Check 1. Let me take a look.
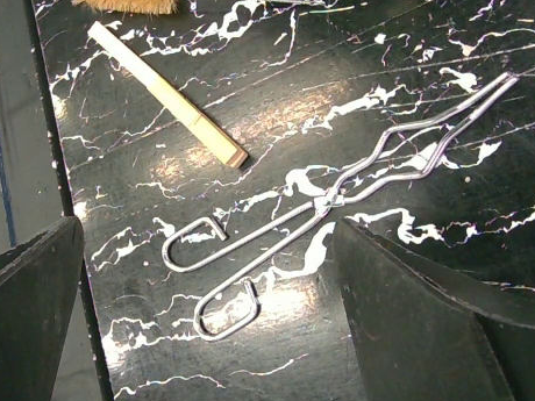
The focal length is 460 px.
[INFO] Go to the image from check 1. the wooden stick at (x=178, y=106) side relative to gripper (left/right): left
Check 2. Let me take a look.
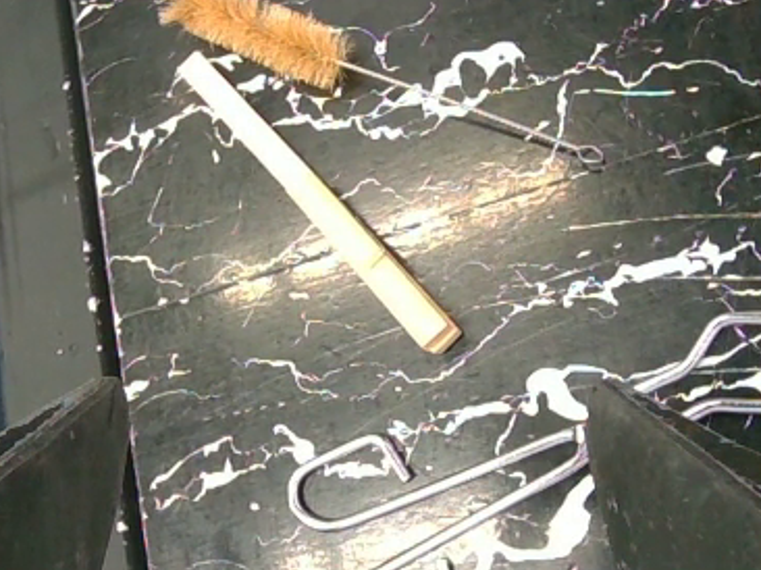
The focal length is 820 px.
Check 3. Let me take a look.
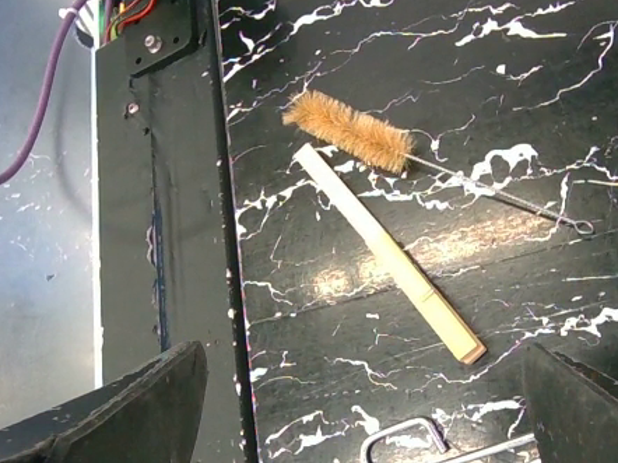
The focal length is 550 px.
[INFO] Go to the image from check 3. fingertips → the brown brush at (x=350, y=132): 8.5 inches
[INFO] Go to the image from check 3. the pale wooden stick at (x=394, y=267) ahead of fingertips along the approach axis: 4.9 inches
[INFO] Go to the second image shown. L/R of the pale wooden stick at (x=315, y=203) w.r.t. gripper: left
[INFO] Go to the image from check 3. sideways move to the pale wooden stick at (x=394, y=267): right by 0.7 inches
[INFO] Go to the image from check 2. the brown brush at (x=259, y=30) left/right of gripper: left
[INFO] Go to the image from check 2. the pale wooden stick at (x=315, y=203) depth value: 12.7 inches
